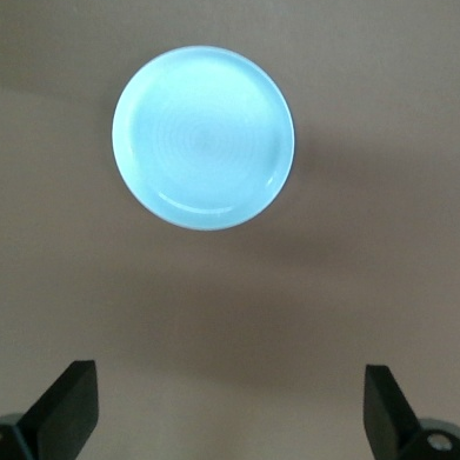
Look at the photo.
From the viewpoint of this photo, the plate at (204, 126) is 47.7cm away.
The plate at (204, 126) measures 19.0cm across.
